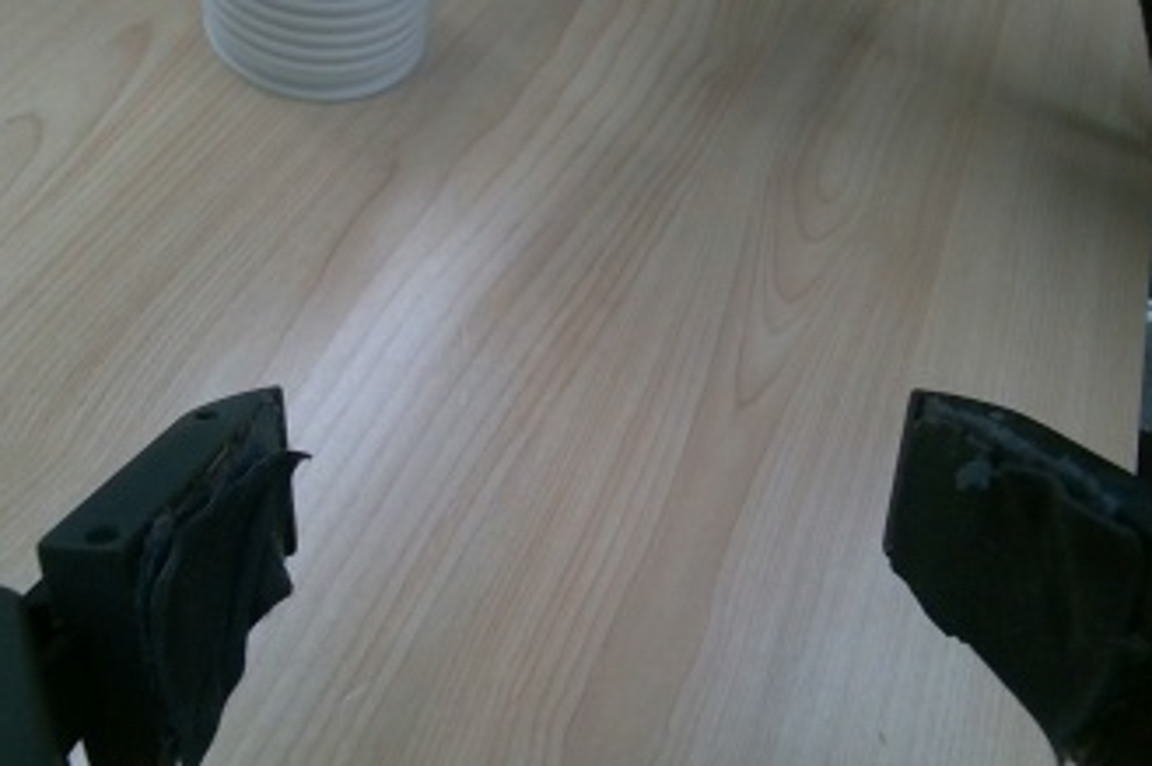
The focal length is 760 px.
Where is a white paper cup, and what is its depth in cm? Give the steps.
Position in the image: (327, 50)
Endpoints: (218, 50), (421, 50)
Apparent size = 421 - 218 = 203 px
Actual size ≈ 6.4 cm
Distance = focal length · actual size / apparent size = 760 · 6.4 / 203 = 24.0 cm
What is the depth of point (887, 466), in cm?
22.4
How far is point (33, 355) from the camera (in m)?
0.19
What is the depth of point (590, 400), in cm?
21.4
